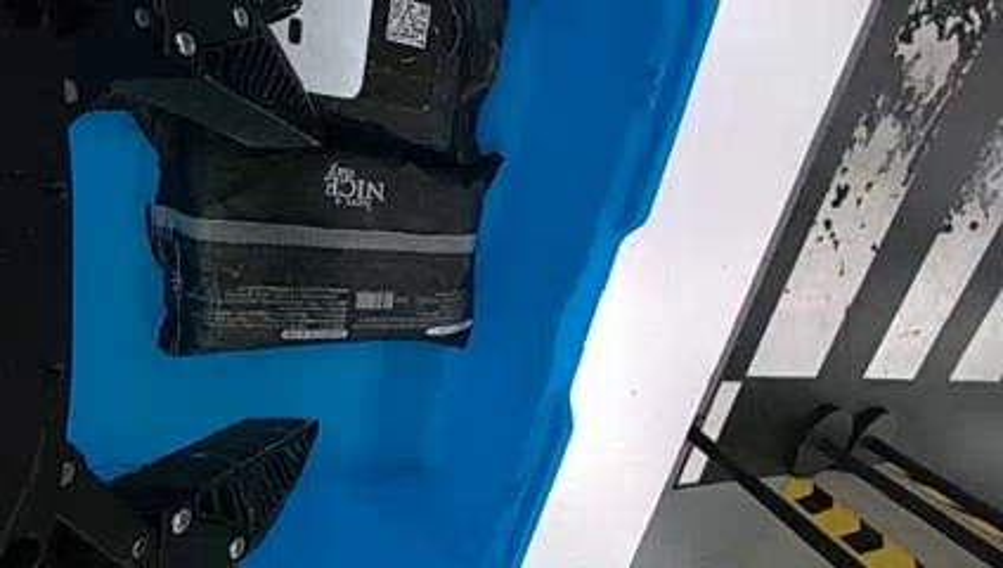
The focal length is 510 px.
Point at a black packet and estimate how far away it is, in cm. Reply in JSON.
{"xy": [315, 240], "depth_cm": 19.4}
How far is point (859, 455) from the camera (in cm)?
221.5
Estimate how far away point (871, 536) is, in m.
1.848
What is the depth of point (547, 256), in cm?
21.2
